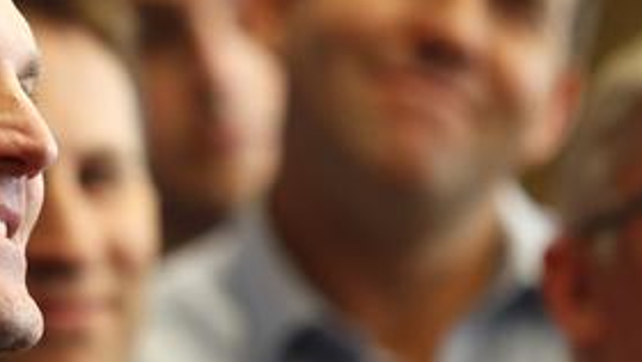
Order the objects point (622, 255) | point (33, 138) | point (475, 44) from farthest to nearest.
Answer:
point (475, 44) → point (622, 255) → point (33, 138)

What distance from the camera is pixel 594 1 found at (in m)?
5.59

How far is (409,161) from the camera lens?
523cm

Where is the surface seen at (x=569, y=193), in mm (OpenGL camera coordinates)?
(232, -12, -4620)

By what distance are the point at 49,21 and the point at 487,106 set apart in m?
0.92

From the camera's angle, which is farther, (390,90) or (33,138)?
(390,90)

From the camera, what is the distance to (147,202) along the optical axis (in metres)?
4.77

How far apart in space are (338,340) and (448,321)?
15 centimetres

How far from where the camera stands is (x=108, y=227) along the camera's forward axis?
464 centimetres

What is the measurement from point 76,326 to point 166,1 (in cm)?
225

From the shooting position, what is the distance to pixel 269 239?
5.61 m

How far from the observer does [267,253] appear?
18.3 ft

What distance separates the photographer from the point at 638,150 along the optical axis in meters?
4.41

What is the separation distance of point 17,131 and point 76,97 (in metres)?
1.67

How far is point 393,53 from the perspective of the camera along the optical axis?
5252 millimetres

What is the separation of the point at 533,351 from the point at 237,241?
18.0 inches

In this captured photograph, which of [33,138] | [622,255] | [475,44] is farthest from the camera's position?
[475,44]

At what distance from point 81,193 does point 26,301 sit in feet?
5.81

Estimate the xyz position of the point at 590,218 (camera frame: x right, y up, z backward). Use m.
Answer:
(0.24, -0.03, -4.48)

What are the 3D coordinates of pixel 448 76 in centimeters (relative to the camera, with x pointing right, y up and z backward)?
(13, 11, -521)

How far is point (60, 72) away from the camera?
4.46 m

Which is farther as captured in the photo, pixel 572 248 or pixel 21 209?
pixel 572 248

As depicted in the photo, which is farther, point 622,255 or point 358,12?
point 358,12
